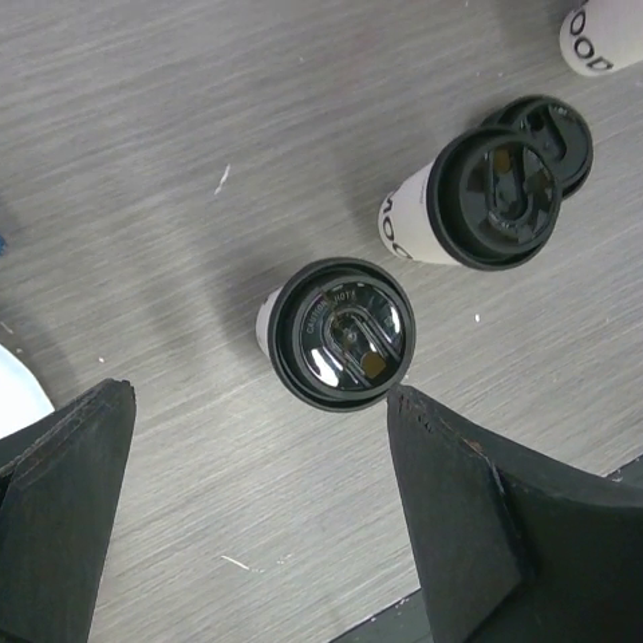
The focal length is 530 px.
(1) In this wrist-cam shot, is the round black sip lid @ column 559, row 130 on the left or the right side of the fingers?
Solution: Right.
(2) From the tips of the fingers, how far is it to the coffee cup @ column 478, row 208?
Solution: 217 mm.
(3) Work out how far the round black sip lid @ column 559, row 130 is from the camera's viewpoint.
Solution: 404 mm.
